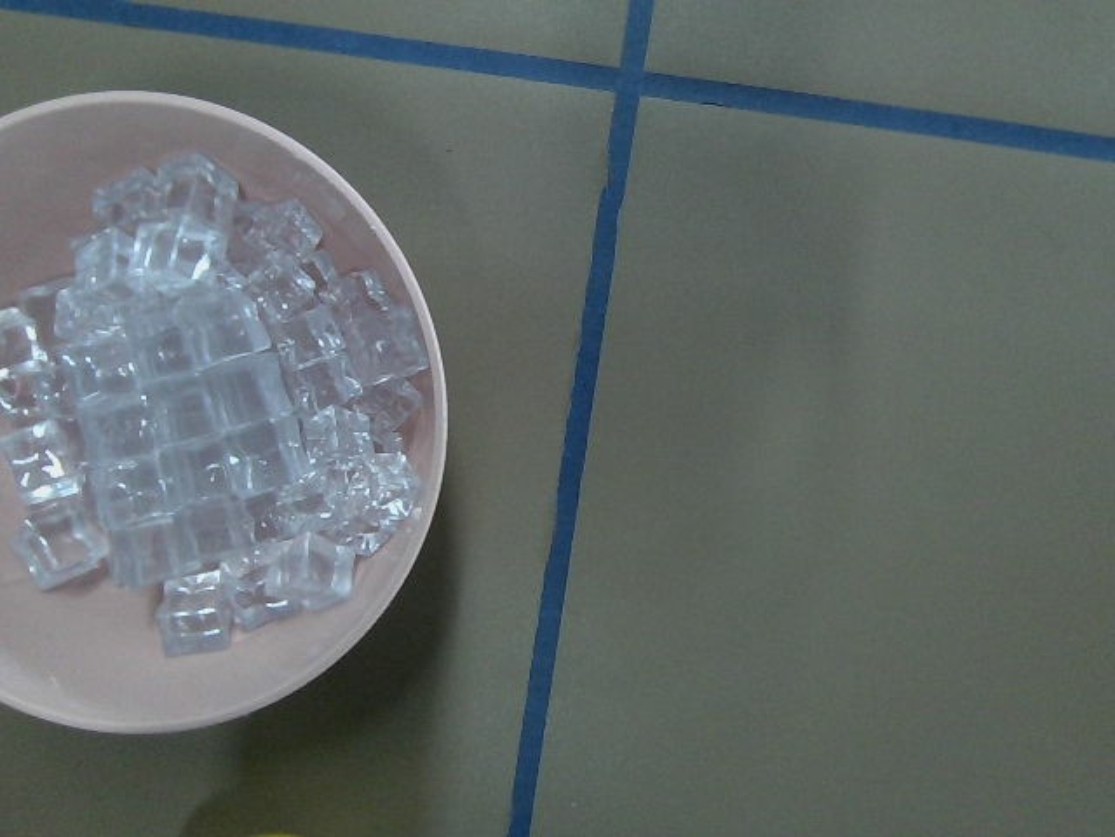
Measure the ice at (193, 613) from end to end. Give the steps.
True size ≈ 2.7 cm
Endpoints: (157, 620), (231, 607)
Size in pixels = sqrt((231 - 157)^2 + (620 - 607)^2) = 75 px
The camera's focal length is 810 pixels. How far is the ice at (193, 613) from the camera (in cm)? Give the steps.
Distance = focal length * true size / size in pixels = 810 * 2.7 / 75 = 29.2 cm
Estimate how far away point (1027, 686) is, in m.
0.347
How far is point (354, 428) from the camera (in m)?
0.302
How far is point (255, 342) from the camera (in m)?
0.291
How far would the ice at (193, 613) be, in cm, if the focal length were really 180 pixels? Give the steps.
Distance = focal length * true size / size in pixels = 180 * 2.7 / 75 = 6.5 cm
